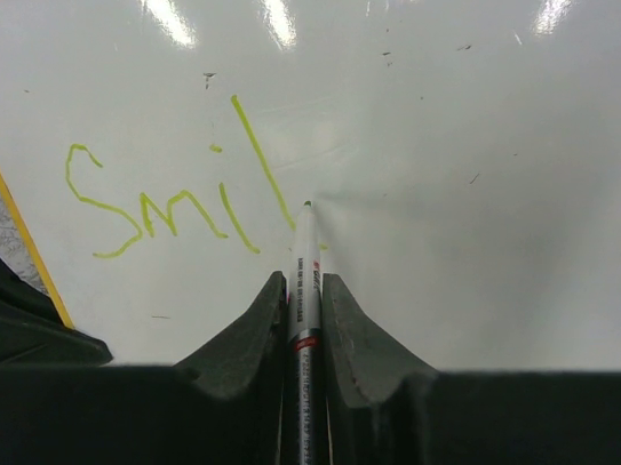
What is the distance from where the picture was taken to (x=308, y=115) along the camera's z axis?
0.634ft

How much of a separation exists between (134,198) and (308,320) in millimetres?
151

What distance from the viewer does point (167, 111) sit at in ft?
0.684

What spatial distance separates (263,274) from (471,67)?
13.1 centimetres

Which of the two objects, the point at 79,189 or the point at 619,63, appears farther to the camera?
the point at 79,189

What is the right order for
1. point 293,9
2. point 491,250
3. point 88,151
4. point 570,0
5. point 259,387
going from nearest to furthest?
1. point 259,387
2. point 570,0
3. point 293,9
4. point 491,250
5. point 88,151

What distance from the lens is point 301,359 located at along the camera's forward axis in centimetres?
10.7

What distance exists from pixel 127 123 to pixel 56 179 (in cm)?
5.7

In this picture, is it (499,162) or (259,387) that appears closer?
(259,387)

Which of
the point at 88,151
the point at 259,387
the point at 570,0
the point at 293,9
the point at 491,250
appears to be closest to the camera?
the point at 259,387

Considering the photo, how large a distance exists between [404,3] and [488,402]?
0.524ft

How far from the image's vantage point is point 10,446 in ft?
0.102

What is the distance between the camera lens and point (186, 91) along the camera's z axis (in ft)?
0.661

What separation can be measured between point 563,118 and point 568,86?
0.43 inches

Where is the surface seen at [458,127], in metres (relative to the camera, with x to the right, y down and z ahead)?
(0.054, -0.039, 0.180)

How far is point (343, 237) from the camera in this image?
0.714 feet

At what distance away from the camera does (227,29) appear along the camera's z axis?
184 millimetres

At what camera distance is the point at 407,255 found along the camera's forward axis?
214mm

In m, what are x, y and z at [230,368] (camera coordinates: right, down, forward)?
(-0.013, 0.022, 0.079)

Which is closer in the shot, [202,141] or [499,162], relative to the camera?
[499,162]

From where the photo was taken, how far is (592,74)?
0.161 metres

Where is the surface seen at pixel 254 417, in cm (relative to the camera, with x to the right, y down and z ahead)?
(-0.7, 2.3, 6.3)
